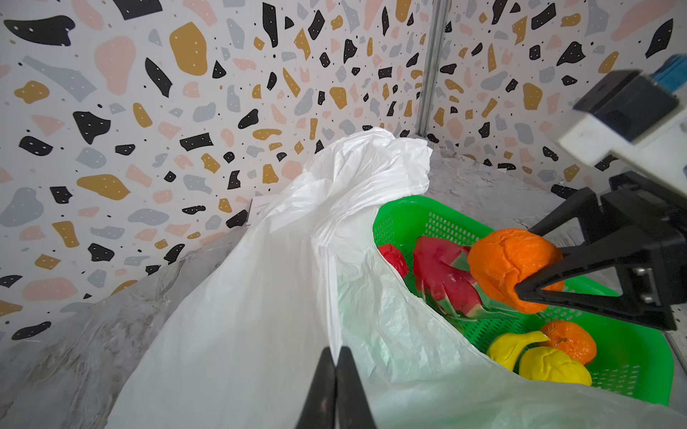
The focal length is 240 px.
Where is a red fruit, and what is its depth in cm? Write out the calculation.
Location: (392, 252)
Opposite edges: (383, 245), (408, 272)
Size in the image = √((408 − 383)² + (272 − 245)²) = 37 px
Real size ≈ 5.9 cm
Depth = focal length × real size ÷ size in the image = 240 × 5.9 ÷ 37 = 38.3 cm
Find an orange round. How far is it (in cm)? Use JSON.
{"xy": [569, 335], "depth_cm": 31.9}
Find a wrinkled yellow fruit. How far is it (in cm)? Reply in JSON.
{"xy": [547, 364], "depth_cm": 28.9}
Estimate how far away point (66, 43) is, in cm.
30.8
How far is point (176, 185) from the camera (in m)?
0.471
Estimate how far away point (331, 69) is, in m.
0.553
